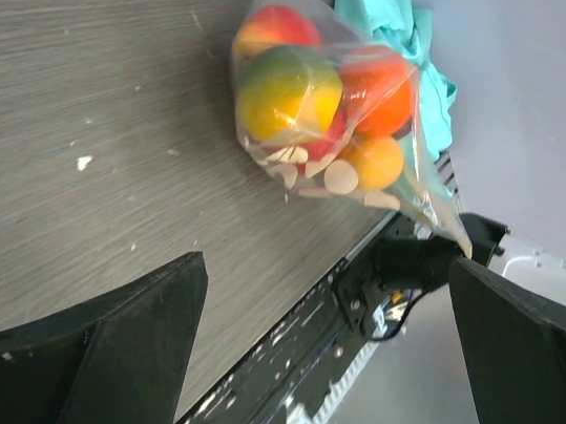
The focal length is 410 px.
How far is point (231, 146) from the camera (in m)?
0.35
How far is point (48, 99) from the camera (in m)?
0.25
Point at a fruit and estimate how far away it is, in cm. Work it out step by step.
Position in the image: (289, 88)
Opposite edges: (236, 96), (340, 96)
Span in pixels = 340 - 236 = 104 px
True span: about 7.0 cm
Depth = focal length * true span / span in pixels = 410 * 7.0 / 104 = 27.6 cm
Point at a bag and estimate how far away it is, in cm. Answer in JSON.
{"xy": [327, 99], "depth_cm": 27.5}
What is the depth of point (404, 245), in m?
0.49
